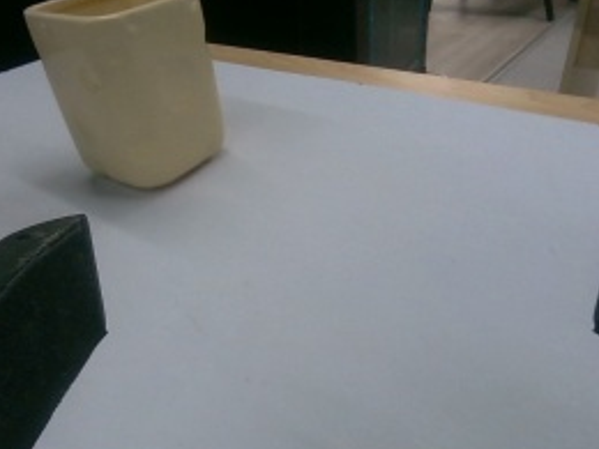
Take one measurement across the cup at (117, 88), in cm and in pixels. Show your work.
Actual span ≈ 10.0 cm
Edges: (58, 104), (213, 65)
Apparent span = √((213 - 58)² + (104 - 65)²) = 160 px
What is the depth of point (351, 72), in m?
0.542
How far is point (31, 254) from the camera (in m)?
0.071
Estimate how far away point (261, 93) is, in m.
0.462
